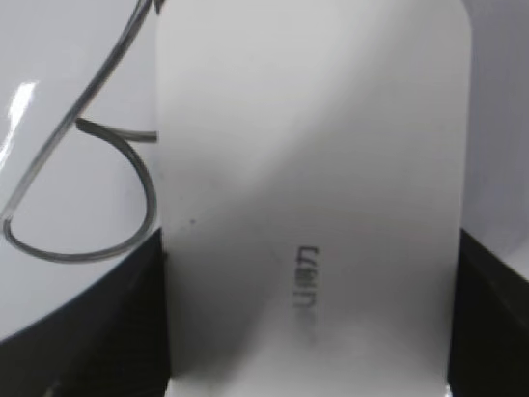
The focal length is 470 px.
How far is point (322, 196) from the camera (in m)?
0.094
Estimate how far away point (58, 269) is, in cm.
17.9
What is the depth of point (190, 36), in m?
0.091
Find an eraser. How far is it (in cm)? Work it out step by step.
Pixel: (309, 169)
Edges: (159, 181), (462, 181)
Span in pixels = 462 - 159 = 303 px
Actual span: about 6.1 cm
Distance = focal length * actual span / span in pixels = 470 * 6.1 / 303 = 9.5 cm
